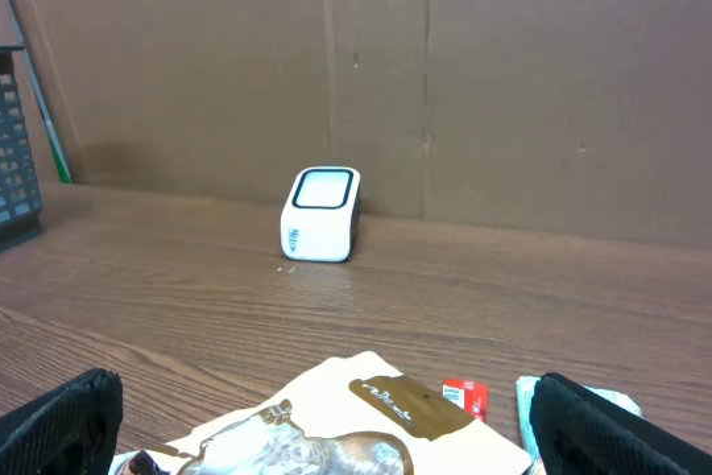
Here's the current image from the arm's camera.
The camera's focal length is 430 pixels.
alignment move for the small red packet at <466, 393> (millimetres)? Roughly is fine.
It needs 104 millimetres right and 175 millimetres down.
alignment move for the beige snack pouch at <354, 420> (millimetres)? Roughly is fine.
It needs 16 millimetres right and 158 millimetres down.
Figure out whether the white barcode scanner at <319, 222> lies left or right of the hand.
Left, judging by the image.
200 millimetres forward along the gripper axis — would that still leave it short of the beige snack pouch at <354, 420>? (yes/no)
no
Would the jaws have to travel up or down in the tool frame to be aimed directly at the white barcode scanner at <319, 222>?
You'd move down.
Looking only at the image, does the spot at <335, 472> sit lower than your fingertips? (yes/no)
Yes.
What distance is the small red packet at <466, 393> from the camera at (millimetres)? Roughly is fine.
Its depth is about 327 millimetres.
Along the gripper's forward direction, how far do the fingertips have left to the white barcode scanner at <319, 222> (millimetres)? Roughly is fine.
Approx. 413 millimetres.
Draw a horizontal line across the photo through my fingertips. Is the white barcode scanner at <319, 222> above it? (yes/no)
Yes.
